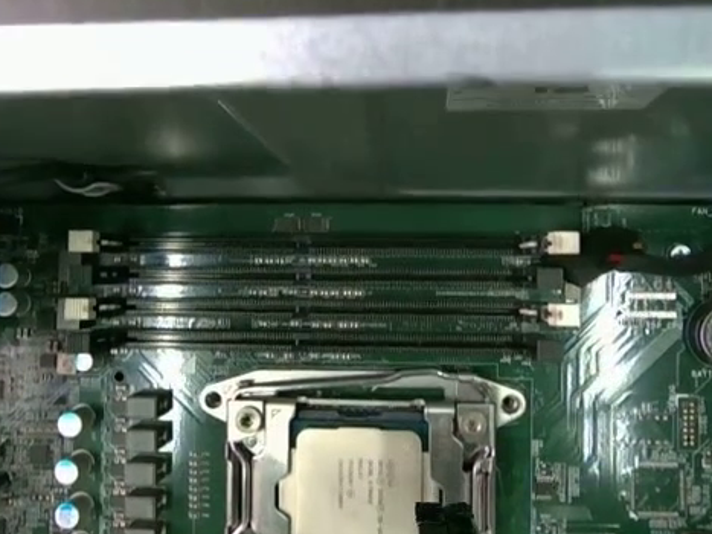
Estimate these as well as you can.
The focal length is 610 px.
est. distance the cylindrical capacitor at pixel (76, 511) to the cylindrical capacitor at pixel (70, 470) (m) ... 0.013
